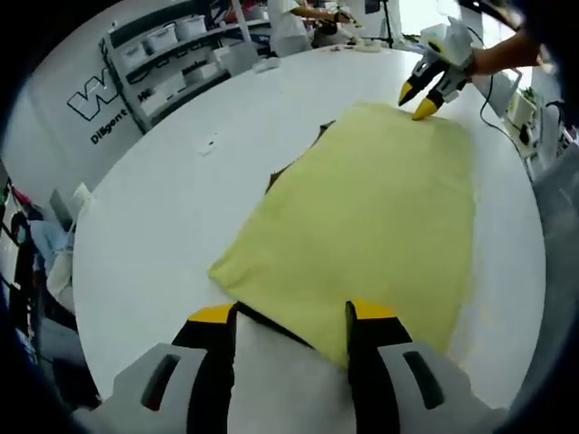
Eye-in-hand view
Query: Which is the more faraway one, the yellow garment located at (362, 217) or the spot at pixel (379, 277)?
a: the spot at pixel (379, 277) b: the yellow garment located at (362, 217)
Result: b
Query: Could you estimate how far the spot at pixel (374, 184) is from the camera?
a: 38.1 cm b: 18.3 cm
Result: b
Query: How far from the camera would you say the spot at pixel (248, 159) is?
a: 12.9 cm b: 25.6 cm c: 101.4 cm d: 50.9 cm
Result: b
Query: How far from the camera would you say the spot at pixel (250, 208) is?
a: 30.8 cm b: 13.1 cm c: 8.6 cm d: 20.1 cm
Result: d
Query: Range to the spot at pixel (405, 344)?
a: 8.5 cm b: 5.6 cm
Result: b
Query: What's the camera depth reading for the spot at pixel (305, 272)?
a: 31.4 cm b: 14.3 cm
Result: b
